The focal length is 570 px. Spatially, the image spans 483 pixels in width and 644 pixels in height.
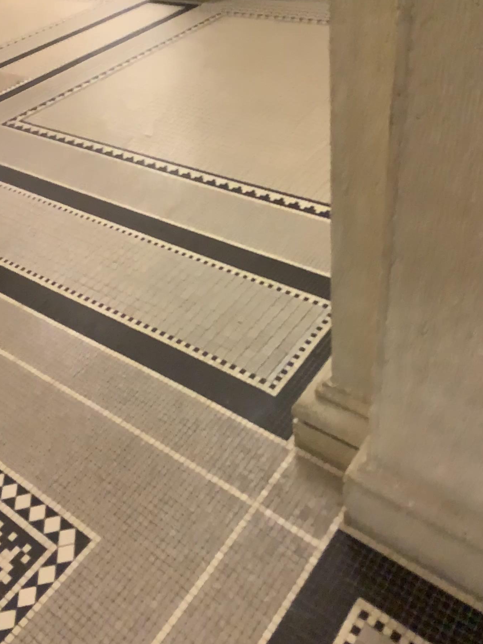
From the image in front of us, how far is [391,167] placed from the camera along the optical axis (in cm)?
77

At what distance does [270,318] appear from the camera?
202cm

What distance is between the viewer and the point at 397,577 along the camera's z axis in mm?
1346

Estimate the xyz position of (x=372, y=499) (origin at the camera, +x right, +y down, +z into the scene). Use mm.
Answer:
(305, 411, 1325)

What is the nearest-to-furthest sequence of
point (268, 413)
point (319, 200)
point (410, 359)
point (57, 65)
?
point (410, 359)
point (268, 413)
point (319, 200)
point (57, 65)

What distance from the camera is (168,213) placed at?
8.65 feet

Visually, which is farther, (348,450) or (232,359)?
(232,359)

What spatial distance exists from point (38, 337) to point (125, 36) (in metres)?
3.75

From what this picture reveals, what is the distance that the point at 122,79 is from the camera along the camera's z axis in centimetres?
404

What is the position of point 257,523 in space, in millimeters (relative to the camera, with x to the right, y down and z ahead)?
(41, 523, 1485)

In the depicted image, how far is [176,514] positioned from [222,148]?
82.3 inches

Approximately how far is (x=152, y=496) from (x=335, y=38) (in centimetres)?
123

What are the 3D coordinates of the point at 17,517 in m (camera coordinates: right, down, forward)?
(-0.62, 0.54, 1.58)

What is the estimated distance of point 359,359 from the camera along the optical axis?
1357mm

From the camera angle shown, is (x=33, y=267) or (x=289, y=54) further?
(x=289, y=54)

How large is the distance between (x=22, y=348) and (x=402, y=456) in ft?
4.76

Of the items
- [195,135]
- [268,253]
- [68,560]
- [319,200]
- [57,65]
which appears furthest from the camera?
[57,65]

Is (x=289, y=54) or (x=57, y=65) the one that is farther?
(x=57, y=65)

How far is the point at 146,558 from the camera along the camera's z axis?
1.45 meters

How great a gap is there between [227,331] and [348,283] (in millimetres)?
843

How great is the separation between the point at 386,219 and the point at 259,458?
3.20 feet

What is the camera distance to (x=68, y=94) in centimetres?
391

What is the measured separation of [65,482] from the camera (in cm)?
164
